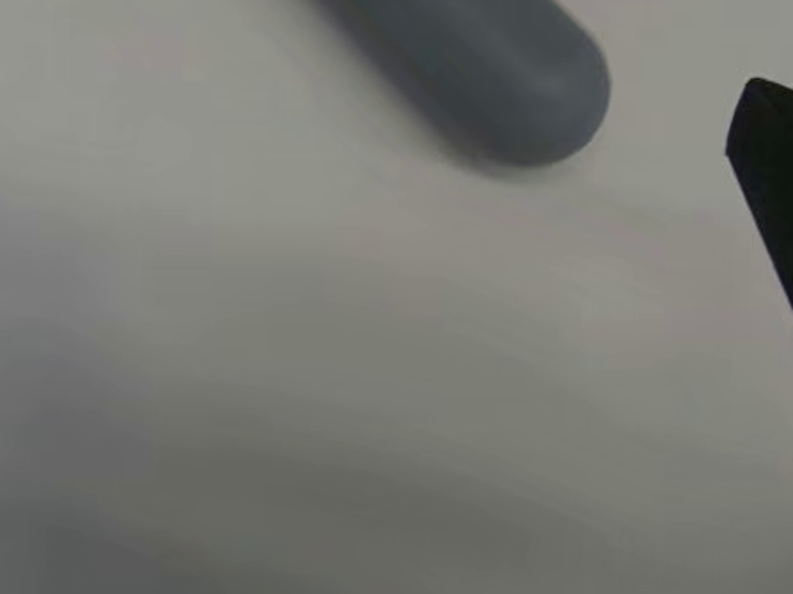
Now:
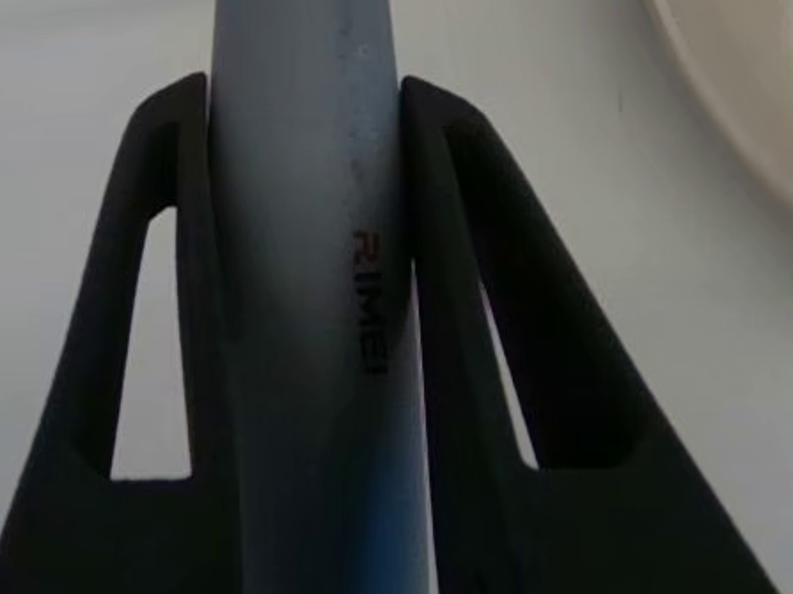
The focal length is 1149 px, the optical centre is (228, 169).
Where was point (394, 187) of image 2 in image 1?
on the gripper
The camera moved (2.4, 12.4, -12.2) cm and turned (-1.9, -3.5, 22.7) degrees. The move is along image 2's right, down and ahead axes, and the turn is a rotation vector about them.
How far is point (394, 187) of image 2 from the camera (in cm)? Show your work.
Same point in image 1: it moves with the camera, so can't triangulate
Estimated depth ~ 11.4 cm
